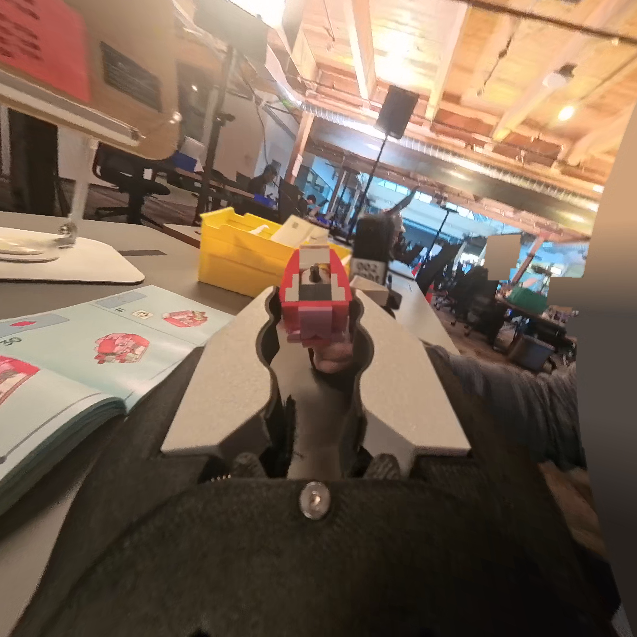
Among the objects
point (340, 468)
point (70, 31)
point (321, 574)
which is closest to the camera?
point (321, 574)

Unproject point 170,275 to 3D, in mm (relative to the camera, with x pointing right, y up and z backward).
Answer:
(-227, 66, -409)

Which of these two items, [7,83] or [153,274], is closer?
[7,83]

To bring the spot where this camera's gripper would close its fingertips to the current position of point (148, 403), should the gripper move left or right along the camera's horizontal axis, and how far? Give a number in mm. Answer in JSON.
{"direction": "left", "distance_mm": 47}

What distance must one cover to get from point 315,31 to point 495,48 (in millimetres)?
2727

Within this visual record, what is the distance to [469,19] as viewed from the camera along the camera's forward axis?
308.2 centimetres

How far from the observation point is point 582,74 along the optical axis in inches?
126.31

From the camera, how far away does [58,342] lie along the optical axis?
200 mm

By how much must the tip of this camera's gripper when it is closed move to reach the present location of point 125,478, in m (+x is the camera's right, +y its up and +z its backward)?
(-0.041, -0.049, 0.095)

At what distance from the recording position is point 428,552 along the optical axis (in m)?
0.04

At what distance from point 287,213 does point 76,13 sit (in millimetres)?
2082

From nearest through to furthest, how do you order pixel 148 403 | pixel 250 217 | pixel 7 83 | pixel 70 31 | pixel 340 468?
pixel 148 403 < pixel 340 468 < pixel 7 83 < pixel 70 31 < pixel 250 217

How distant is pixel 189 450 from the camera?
0.204ft

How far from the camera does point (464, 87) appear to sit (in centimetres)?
420.2

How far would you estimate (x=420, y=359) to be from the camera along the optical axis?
88 millimetres

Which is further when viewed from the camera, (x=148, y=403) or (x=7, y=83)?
(x=7, y=83)

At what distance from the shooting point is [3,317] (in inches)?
8.14

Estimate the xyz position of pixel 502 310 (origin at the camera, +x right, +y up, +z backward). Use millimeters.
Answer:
(2846, 126, -4135)

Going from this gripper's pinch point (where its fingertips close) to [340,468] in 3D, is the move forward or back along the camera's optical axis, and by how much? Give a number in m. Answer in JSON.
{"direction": "forward", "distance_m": 0.043}

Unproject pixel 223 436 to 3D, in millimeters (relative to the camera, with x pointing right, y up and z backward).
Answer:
(-23, -29, -65)

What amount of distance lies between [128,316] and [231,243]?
0.17 metres

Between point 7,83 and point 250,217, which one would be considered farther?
point 250,217

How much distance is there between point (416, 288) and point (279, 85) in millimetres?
5329

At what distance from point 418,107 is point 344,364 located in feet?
20.60

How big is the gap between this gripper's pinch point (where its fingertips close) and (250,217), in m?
0.47

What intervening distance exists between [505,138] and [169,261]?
20.813 ft

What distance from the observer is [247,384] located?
0.08 meters
